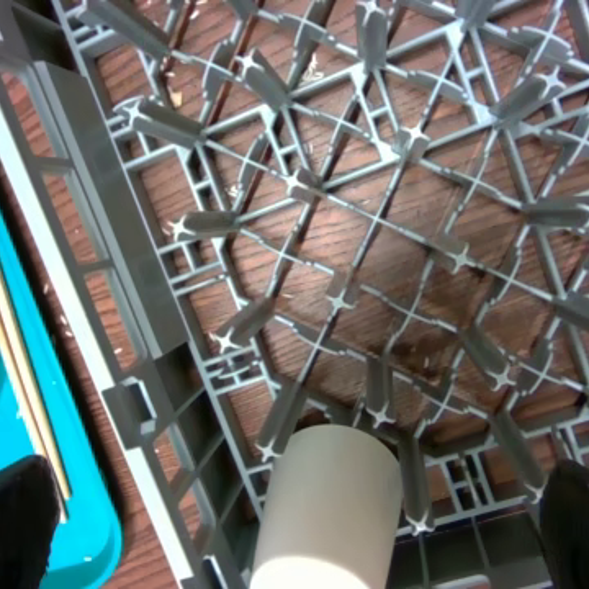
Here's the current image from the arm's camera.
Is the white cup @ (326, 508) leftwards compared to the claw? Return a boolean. False
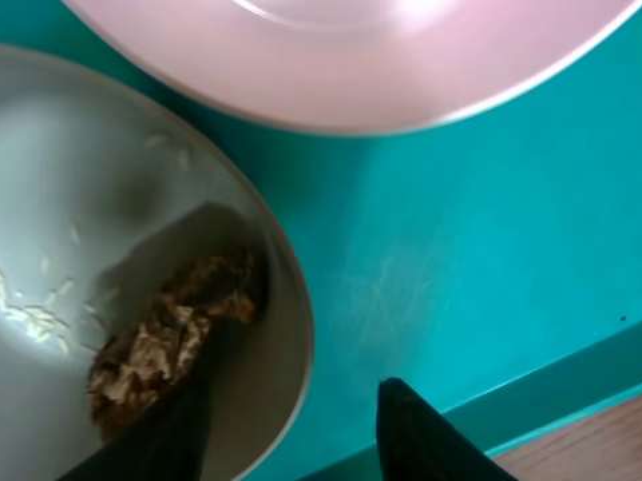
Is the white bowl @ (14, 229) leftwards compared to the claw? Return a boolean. True
